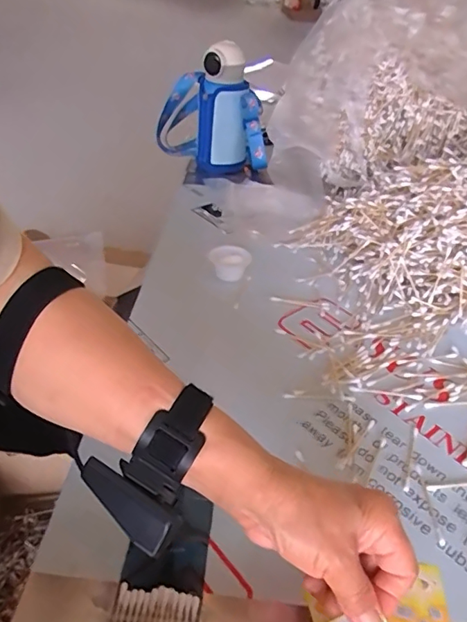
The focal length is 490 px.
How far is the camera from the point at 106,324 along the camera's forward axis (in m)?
0.312

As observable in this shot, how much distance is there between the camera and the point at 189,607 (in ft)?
1.114

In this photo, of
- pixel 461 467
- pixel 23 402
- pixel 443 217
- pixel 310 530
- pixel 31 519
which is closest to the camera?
pixel 310 530

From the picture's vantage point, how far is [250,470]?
294mm

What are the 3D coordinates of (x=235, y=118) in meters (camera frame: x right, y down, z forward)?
(0.003, -0.339, 0.865)

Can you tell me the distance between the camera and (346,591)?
28.5 centimetres

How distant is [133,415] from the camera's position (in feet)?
0.986

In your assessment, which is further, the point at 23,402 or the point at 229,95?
the point at 229,95

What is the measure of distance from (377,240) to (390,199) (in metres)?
0.056

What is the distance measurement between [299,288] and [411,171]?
0.210 m

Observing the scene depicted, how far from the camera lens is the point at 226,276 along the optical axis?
0.647 m

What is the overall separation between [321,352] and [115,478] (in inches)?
11.82

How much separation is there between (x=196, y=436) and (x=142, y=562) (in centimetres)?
14.2

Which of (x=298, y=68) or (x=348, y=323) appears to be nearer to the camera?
(x=348, y=323)

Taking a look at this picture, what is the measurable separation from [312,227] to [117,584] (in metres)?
0.548

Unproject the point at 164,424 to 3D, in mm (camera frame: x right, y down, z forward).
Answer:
(-42, 69, 299)

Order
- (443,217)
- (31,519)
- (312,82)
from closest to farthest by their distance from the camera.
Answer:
(443,217)
(31,519)
(312,82)

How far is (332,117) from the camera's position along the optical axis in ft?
2.765

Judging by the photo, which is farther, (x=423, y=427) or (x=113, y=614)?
(x=423, y=427)

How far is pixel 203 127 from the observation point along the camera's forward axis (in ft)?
2.926

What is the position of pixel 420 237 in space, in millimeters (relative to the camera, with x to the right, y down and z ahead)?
(232, -91, 610)

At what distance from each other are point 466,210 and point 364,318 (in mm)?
172

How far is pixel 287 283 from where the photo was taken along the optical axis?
2.123ft
